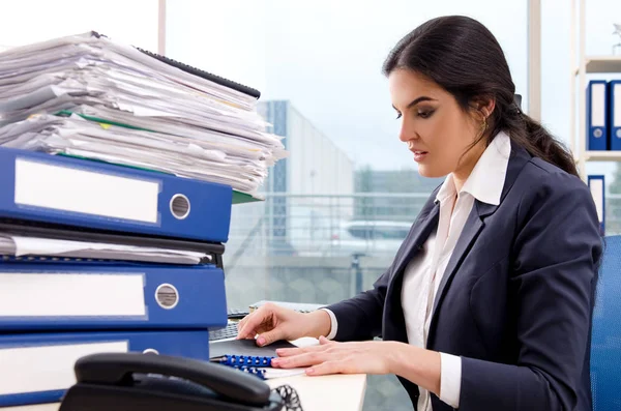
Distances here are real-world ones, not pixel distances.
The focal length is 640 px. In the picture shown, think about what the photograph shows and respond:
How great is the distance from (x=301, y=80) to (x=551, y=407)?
7.25 feet

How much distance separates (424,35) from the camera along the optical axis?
1368mm

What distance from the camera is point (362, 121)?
2.94 meters

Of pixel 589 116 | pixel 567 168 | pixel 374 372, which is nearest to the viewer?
pixel 374 372

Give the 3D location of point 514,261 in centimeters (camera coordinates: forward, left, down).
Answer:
(117, -37, 10)

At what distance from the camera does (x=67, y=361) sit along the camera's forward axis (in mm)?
652

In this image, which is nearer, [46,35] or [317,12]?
[46,35]

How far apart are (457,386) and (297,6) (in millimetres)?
2386

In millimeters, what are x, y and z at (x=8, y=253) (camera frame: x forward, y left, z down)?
(608, 287, 45)

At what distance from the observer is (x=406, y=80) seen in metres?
1.37

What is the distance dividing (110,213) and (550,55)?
8.72 ft

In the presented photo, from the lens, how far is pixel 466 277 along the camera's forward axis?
120cm

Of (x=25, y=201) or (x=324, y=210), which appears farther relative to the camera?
(x=324, y=210)

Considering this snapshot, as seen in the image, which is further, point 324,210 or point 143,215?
point 324,210

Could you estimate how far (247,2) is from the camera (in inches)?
122

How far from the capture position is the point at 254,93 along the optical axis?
90 cm

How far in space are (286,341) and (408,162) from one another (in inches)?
72.0

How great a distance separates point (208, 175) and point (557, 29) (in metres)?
2.54

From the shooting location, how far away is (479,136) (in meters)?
1.40

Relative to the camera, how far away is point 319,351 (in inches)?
37.5

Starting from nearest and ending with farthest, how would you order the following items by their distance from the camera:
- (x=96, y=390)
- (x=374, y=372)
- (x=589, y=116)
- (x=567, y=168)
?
(x=96, y=390) → (x=374, y=372) → (x=567, y=168) → (x=589, y=116)

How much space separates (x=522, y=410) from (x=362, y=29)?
7.38 feet

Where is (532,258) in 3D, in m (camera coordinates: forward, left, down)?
(1.12, -0.39, 0.09)
